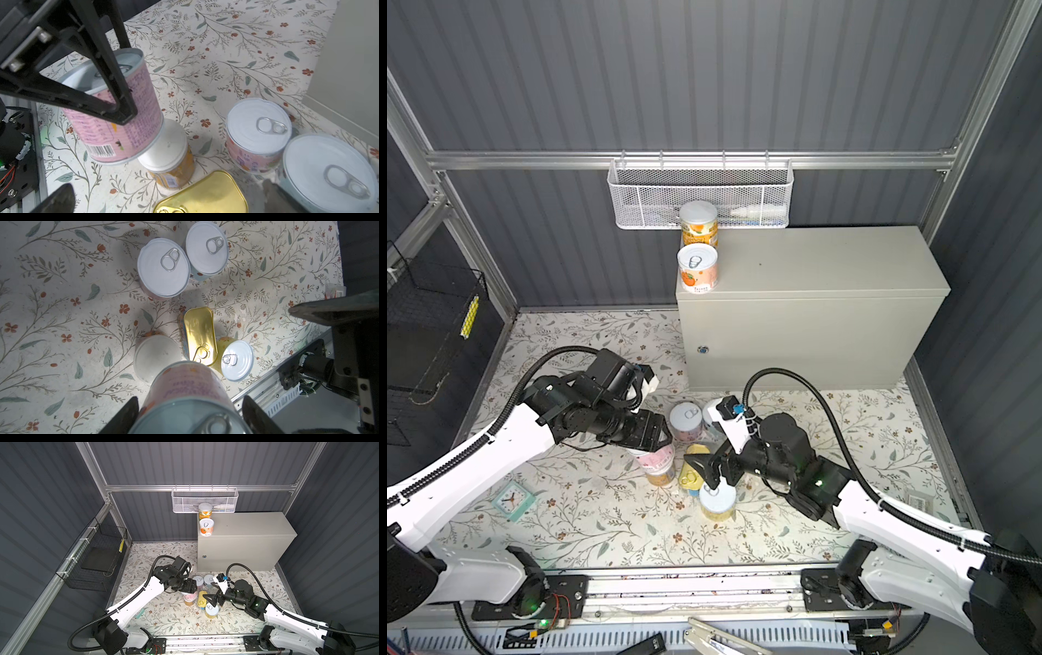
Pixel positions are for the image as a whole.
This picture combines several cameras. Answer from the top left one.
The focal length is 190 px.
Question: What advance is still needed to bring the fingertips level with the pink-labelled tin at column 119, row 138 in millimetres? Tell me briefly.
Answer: 49mm from the fingertips.

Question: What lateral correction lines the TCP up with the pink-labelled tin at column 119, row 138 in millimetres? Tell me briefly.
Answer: 36mm to the left, approximately.

